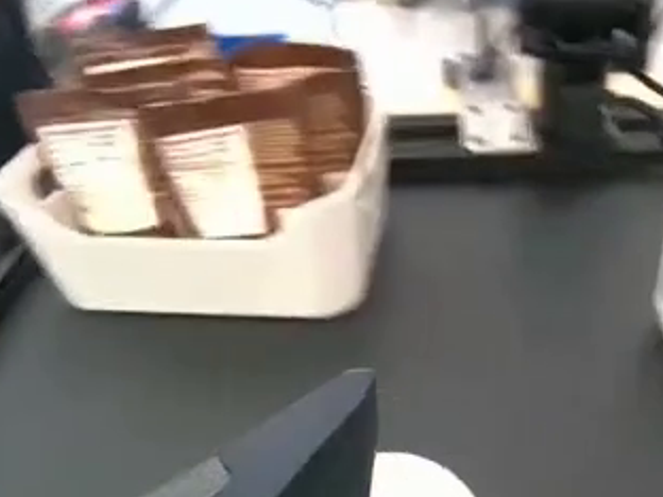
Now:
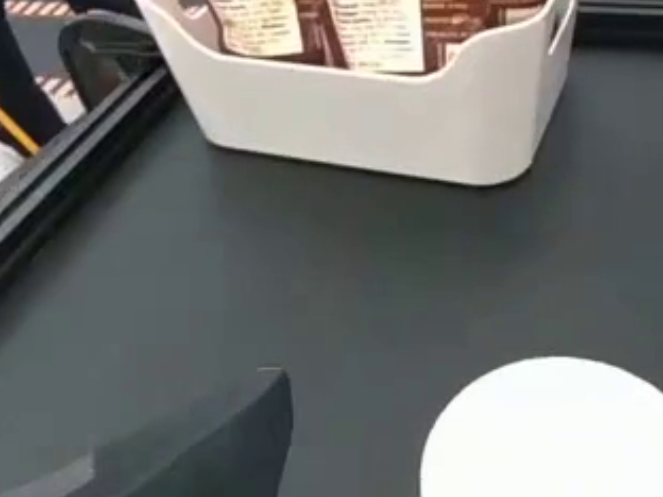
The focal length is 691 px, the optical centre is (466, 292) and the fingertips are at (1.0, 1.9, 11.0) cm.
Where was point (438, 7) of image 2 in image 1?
[271, 183]
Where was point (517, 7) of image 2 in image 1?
[334, 171]
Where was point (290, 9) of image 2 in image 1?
[140, 193]
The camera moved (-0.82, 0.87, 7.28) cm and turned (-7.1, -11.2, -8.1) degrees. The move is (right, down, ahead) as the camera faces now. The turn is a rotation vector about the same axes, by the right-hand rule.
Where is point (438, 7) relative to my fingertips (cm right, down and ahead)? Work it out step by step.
Same point in image 1: (271, 183)
Lens distortion: small
Without the rotation = (271, 183) rotated by (7.1, 11.2, 8.1) degrees = (430, 81)
Shift in y = 81 - 7 = 74 px
Pixels from centre = 81 - 292 = -211 px
Depth = (focal length × move down - pixels from centre × move ahead) / shift = (691 × 0.87 - (-211) × 7.28) / 74 = (601.17 - (-1536.08)) / 74 = 2137.25 / 74 = 28.9 cm
Right of the camera = (x - centre x) × depth / focal length = (438 - 466) × 28.9 / 691 = -1.2 cm
Down from the camera = (y - centre y) × depth / focal length = (7 - 292) × 28.9 / 691 = -11.9 cm
From the fingertips = (right, down, depth) - fingertips = (-1.2, -11.9, 28.9) - (1.0, 1.9, 11.0) = (-2.2, -13.8, 17.9) cm
Would closing now pinch that exact spot? no
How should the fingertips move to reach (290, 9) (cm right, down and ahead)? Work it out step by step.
Same point in image 1: (140, 193)
Lens distortion: small
Without the rotation = (140, 193) rotated by (7.1, 11.2, 8.1) degrees = (308, 79)
Shift in y = 79 - 9 = 70 px
Pixels from centre = 79 - 292 = -213 px
Depth = (focal length × move down - pixels from centre × move ahead) / shift = (691 × 0.87 - (-213) × 7.28) / 70 = (601.17 - (-1550.64)) / 70 = 2151.81 / 70 = 30.7 cm
Right of the camera ≈ -7.9 cm
Down from the camera ≈ -12.7 cm
From the fingertips = (right, down, depth) - fingertips = (-7.9, -12.7, 30.7) - (1.0, 1.9, 11.0) = (-8.9, -14.6, 19.7) cm
Would closing now pinch that exact spot? no
